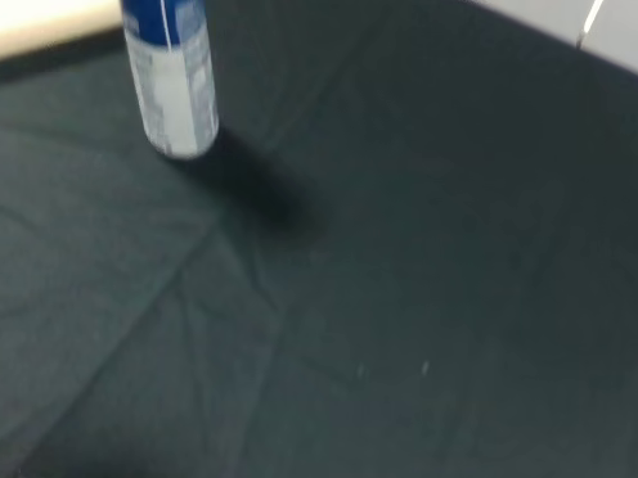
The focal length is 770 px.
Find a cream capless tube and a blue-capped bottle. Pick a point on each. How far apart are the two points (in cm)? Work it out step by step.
Cream capless tube: pixel (16, 25), depth: about 53.9 cm
Blue-capped bottle: pixel (170, 79), depth: about 49.0 cm
Offset in the image plane: about 12.6 cm
Depth offset = 53.9 - 49.0 = 4.9 cm
Straight-line distance = sqrt(offset in the image plane^2 + depth offset^2) = sqrt(12.6^2 + 4.9^2) = 13.5 cm
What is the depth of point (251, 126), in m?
0.576
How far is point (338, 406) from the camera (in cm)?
47.6
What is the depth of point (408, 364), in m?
0.494
